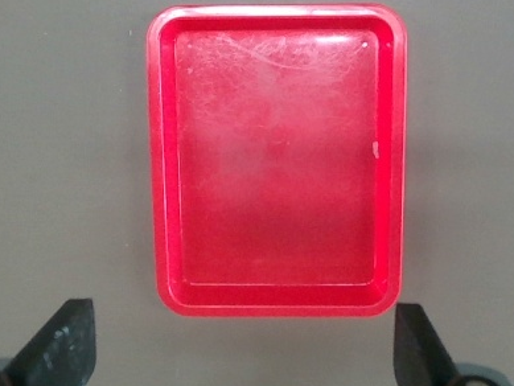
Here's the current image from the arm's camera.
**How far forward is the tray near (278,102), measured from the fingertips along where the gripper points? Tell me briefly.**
0.398 m ahead.

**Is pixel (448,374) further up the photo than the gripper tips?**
No.

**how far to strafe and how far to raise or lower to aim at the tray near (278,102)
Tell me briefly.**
Shift it 0.009 m to the right and 0.041 m up.

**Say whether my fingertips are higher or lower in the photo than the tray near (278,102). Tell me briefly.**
In the photo, the fingertips appear lower than the tray near (278,102).

